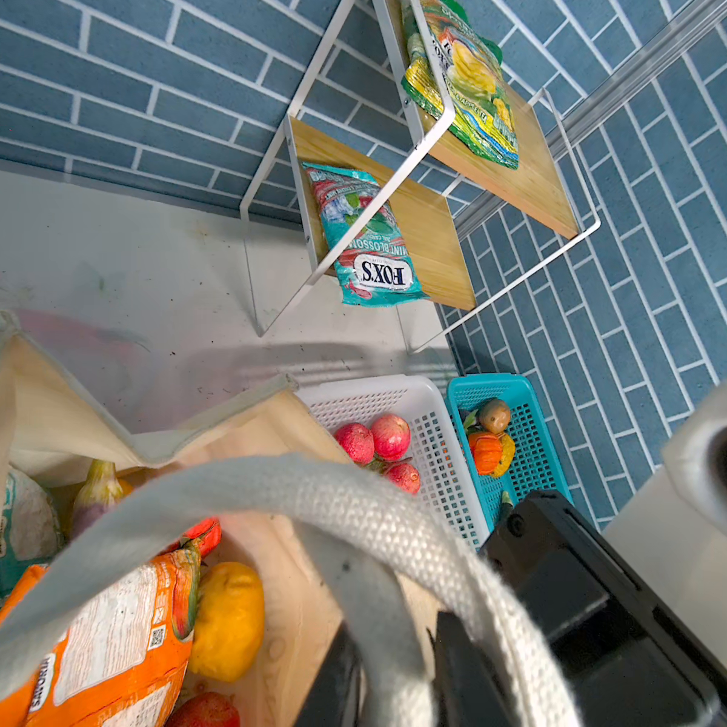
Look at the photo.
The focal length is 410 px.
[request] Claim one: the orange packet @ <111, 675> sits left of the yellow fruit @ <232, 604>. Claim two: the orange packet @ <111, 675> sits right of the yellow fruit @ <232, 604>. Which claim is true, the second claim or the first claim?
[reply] the first claim
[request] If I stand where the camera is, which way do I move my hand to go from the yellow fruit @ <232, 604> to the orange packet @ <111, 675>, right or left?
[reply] left
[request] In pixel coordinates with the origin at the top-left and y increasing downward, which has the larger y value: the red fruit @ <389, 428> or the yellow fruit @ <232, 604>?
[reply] the yellow fruit
